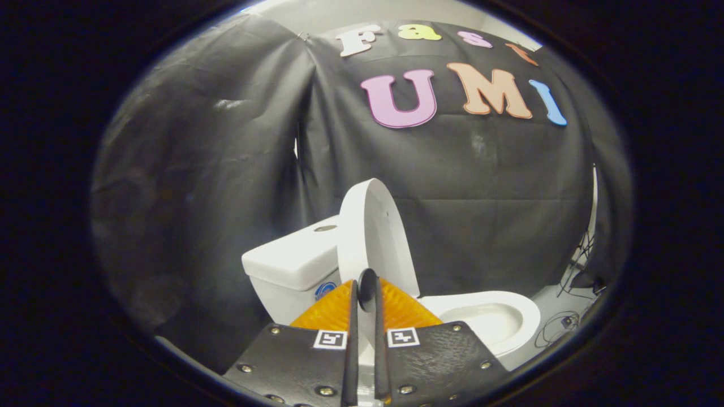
How far is the spot at pixel (324, 196) from me, looking through this camera? No need to be exact. 718 millimetres
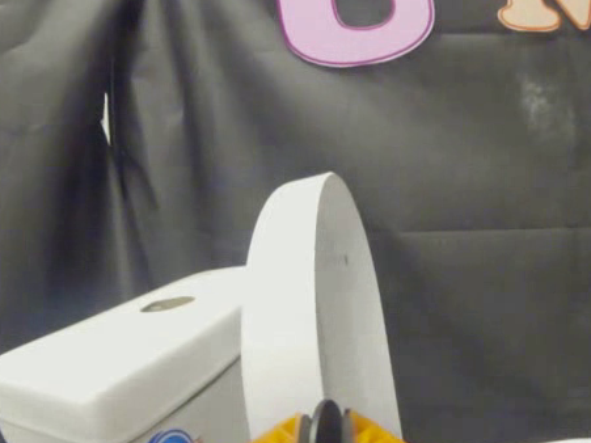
How far is the tank at pixel (108, 376) from me, looking through this camera? No need to be exact. 182 millimetres
